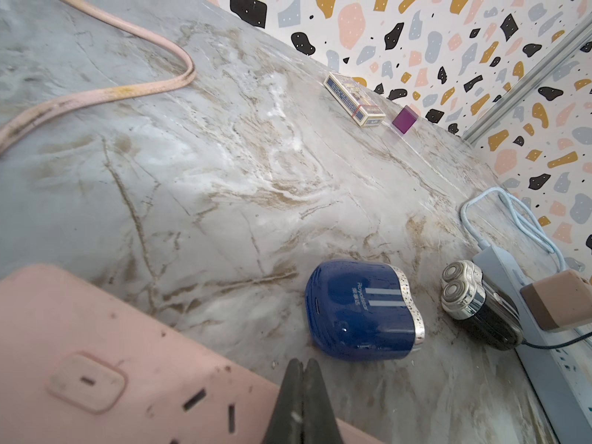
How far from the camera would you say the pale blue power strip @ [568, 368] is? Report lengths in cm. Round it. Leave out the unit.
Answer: 22
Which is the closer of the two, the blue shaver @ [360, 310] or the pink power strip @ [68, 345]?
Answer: pink power strip
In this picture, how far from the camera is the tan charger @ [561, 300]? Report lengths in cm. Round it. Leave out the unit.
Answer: 22
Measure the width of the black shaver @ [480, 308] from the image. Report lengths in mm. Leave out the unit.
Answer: 42
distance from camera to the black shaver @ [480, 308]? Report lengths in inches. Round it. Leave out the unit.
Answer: 8
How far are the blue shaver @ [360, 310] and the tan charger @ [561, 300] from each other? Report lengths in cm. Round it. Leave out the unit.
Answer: 22
